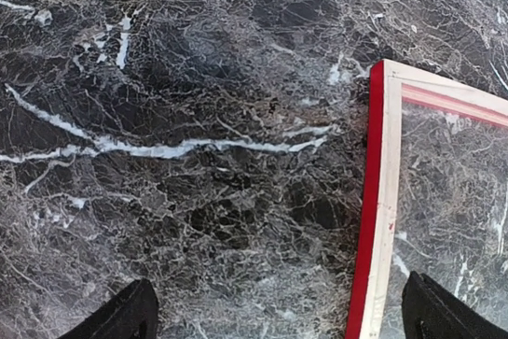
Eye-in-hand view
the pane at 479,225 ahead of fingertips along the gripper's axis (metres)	0.12
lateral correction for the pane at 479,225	right
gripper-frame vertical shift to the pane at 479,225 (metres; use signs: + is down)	0.09
